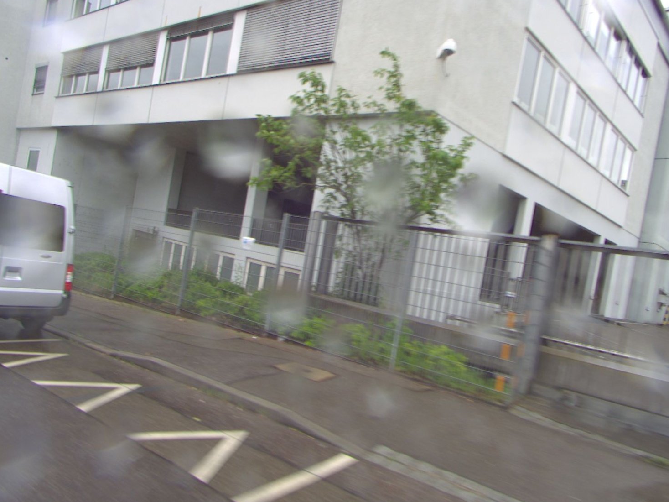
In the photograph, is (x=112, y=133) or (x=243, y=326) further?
(x=112, y=133)

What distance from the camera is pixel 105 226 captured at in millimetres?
23589

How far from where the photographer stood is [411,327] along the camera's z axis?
7.55m

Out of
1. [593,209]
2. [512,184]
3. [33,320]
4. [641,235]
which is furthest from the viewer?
[641,235]

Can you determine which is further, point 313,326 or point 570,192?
point 570,192

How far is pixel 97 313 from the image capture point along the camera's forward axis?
29.6ft

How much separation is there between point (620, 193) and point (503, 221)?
6.44 meters

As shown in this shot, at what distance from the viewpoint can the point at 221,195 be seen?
918 inches

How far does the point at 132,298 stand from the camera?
10.6 meters

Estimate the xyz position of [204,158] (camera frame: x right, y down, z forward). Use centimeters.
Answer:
(-628, -430, 2223)

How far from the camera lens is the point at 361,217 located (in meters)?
9.74

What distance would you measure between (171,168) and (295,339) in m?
16.1

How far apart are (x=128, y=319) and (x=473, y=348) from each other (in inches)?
249

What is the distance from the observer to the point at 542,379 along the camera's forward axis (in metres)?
6.29

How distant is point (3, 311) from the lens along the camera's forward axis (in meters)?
6.07

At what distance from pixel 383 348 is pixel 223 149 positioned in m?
14.0

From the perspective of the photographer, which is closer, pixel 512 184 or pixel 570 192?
pixel 512 184

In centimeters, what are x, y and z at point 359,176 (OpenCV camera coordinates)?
(60, -168, 1068)

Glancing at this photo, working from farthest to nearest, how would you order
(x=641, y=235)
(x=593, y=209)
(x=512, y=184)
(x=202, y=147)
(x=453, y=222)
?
1. (x=641, y=235)
2. (x=202, y=147)
3. (x=593, y=209)
4. (x=512, y=184)
5. (x=453, y=222)

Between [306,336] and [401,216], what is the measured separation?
117 inches

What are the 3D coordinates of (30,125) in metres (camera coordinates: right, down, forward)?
(-15.27, -6.04, 23.56)

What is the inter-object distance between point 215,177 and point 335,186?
48.7 feet

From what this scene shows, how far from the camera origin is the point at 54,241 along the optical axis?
21.5ft
